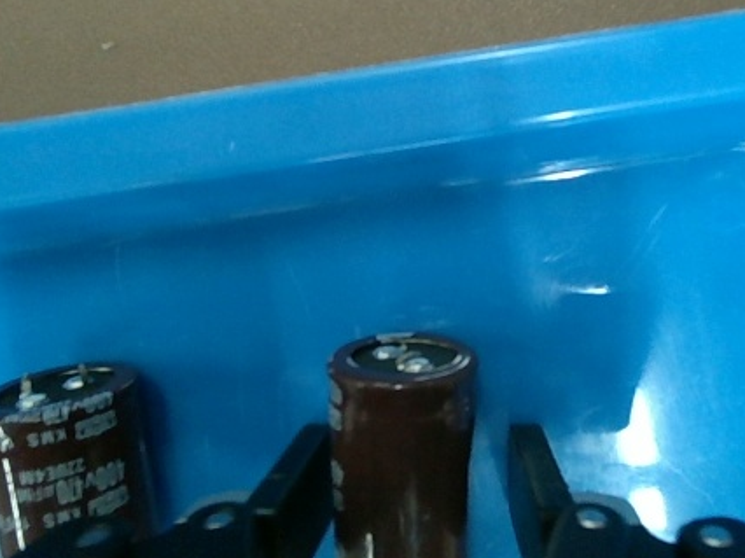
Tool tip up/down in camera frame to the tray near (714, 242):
up
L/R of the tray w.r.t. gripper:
right
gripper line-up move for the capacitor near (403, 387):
left 0.0 cm, then up 3.9 cm
